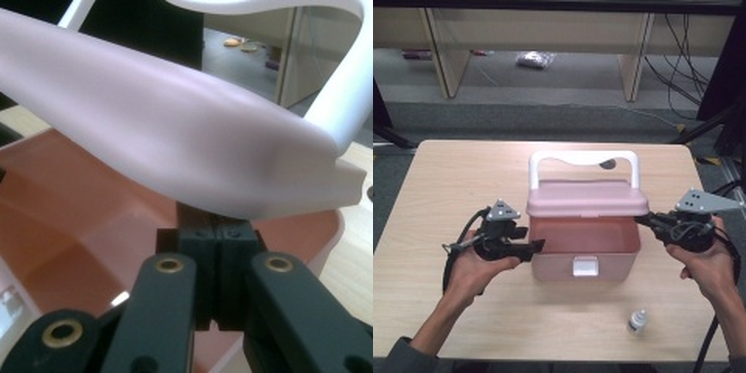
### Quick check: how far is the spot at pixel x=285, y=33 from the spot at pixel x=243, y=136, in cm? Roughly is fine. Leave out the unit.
176

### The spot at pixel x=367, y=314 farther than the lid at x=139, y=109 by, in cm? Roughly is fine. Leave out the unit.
20

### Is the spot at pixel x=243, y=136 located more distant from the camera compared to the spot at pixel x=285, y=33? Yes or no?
No

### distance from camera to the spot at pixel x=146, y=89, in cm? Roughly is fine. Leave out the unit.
8

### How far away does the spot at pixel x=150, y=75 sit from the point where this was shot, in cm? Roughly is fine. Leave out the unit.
8

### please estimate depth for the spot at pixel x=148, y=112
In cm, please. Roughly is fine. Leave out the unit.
8

